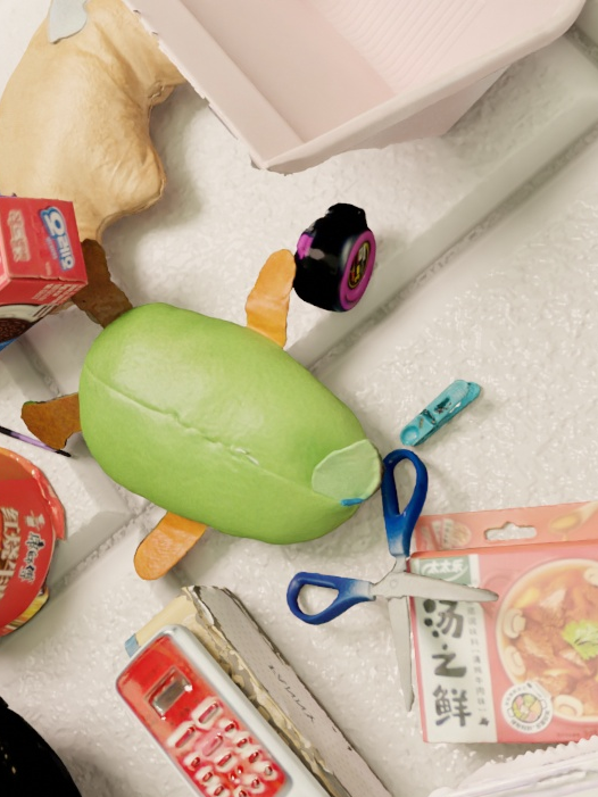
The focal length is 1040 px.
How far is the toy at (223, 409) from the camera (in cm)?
64.2
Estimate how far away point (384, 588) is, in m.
0.58
